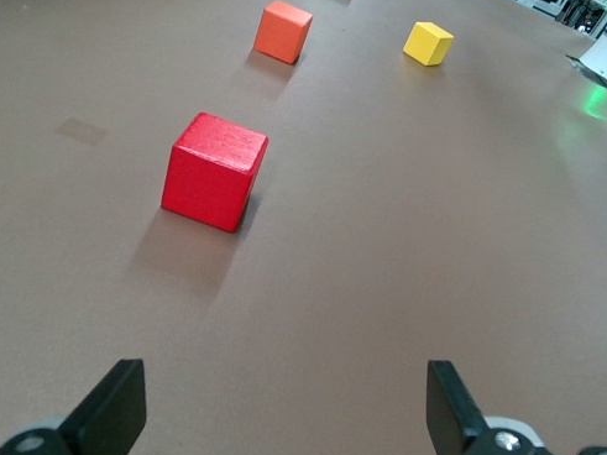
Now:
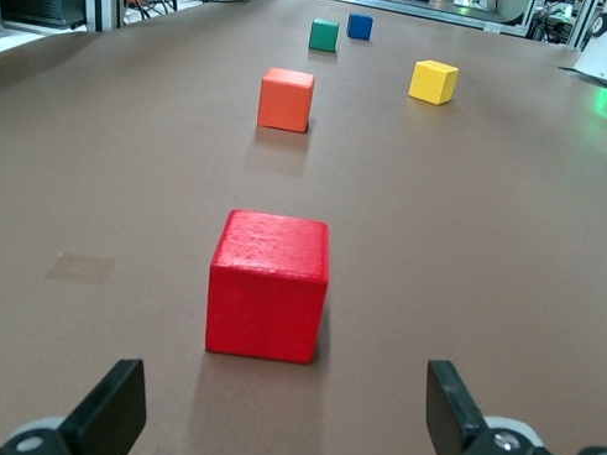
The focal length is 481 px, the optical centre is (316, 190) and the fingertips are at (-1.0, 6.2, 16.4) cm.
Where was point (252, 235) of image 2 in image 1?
[209, 133]
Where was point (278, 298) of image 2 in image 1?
[216, 180]
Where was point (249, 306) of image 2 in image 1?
[195, 182]
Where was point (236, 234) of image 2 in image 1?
[198, 129]
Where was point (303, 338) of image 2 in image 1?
[230, 212]
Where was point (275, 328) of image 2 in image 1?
[210, 201]
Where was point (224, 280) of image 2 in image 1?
[180, 159]
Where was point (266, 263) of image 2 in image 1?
[212, 154]
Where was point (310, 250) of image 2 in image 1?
[249, 152]
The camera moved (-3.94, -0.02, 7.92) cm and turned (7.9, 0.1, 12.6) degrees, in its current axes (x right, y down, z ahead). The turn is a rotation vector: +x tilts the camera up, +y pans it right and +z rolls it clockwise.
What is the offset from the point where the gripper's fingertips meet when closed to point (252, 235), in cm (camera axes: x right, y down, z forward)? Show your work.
In image 1: (209, 133)
Lens distortion: small
Without the rotation = (209, 133) rotated by (-7.9, -0.1, -12.6) degrees = (206, 224)
Disparity in x = 206 - 252 = -46 px
Pixels from centre = 206 - 316 = -110 px
Depth = (focal length × move right - pixels from centre × move ahead) / disparity = (481 × (-3.94) - (-110) × 7.92) / (-46) = (-1895.14 - (-871.2)) / (-46) = -1023.94 / (-46) = 22.3 cm
Right of the camera = (x - centre x) × depth / focal length = (252 - 316) × 22.3 / 481 = -3.0 cm
Down from the camera = (y - centre y) × depth / focal length = (235 - 190) × 22.3 / 481 = 2.1 cm
From the fingertips = (right, down, depth) - fingertips = (-3.0, 2.1, 22.3) - (-1.0, 6.2, 16.4) = (-2.0, -4.1, 5.9) cm
Between the fingers? no
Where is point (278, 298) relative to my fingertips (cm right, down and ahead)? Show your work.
In image 1: (216, 180)
Lens distortion: small
Without the rotation = (216, 180) rotated by (-7.9, -0.1, -12.6) degrees = (222, 269)
Disparity in x = 222 - 278 = -56 px
Pixels from centre = 222 - 316 = -94 px
Depth = (focal length × move right - pixels from centre × move ahead) / disparity = (481 × (-3.94) - (-94) × 7.92) / (-56) = (-1895.14 - (-744.48)) / (-56) = -1150.66 / (-56) = 20.5 cm
Right of the camera = (x - centre x) × depth / focal length = (278 - 316) × 20.5 / 481 = -1.6 cm
Down from the camera = (y - centre y) × depth / focal length = (298 - 190) × 20.5 / 481 = 4.6 cm
From the fingertips = (right, down, depth) - fingertips = (-1.6, 4.6, 20.5) - (-1.0, 6.2, 16.4) = (-0.6, -1.6, 4.1) cm
Between the fingers? no
